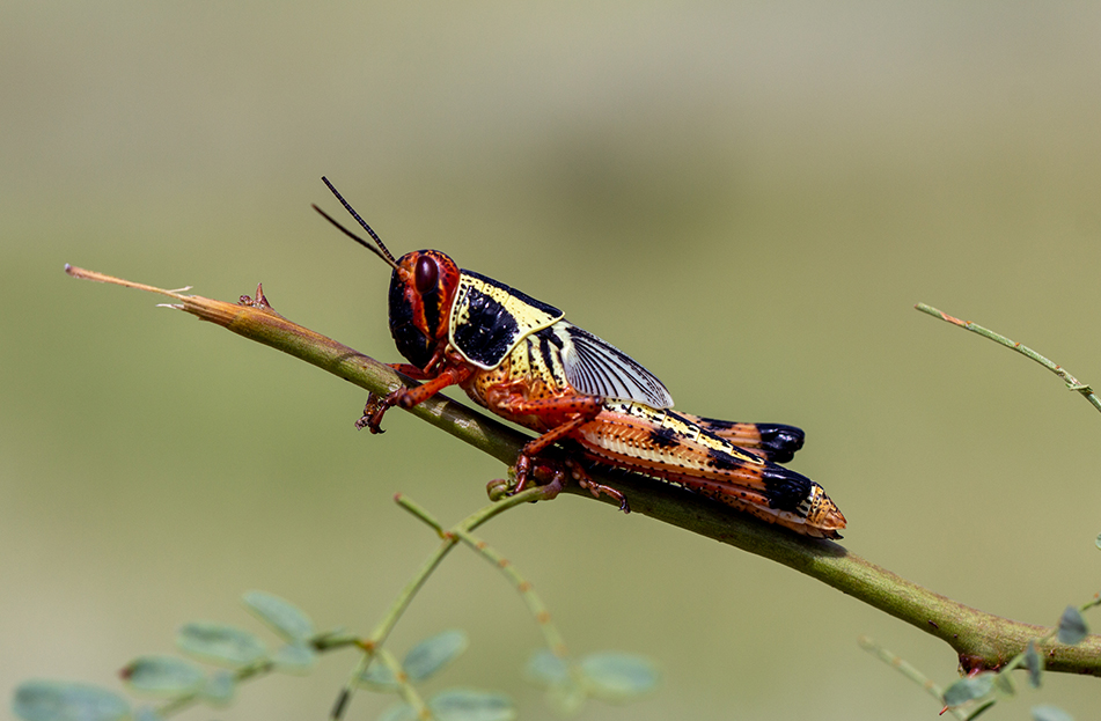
Query: From this vantage point, how far off is the locust? Use centimetres. Answer in JSON.
Result: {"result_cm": 8.7}
Query: the depth at the point at (641, 394)? Use centimetres. Answer in JSON.
Result: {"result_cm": 8.9}
Query: i need the depth for the point at (810, 514)
Use centimetres. Answer in JSON.
Result: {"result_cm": 7.9}
